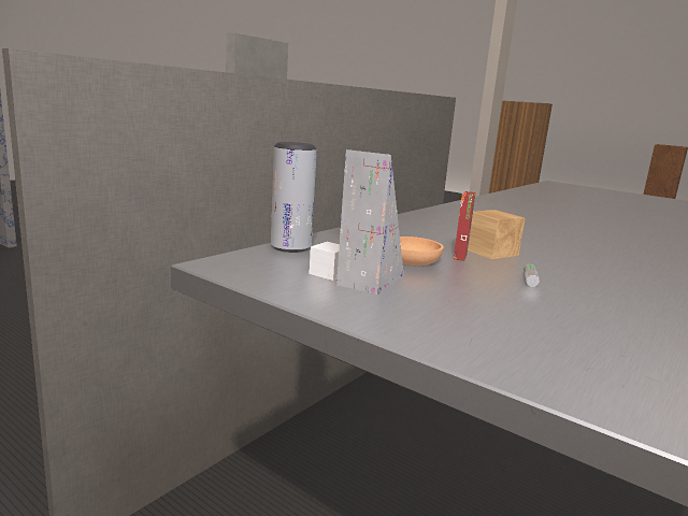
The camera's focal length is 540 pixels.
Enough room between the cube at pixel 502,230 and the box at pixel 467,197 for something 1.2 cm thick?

yep

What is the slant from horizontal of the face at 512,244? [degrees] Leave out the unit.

90

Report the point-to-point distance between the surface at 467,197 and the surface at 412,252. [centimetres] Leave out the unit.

10.6

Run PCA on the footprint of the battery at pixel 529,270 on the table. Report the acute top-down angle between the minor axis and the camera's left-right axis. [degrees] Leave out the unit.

13

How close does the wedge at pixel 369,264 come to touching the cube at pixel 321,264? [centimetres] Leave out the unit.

0.6

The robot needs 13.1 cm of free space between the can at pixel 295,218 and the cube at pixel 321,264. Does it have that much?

nope

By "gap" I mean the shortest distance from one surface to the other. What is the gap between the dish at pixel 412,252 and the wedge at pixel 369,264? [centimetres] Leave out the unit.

3.4

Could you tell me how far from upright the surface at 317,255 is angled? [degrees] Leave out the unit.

1

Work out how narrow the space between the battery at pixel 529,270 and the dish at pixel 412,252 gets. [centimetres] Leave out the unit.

10.0

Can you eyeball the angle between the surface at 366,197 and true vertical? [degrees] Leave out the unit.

0

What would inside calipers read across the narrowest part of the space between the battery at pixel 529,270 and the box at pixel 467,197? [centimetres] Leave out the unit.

7.5

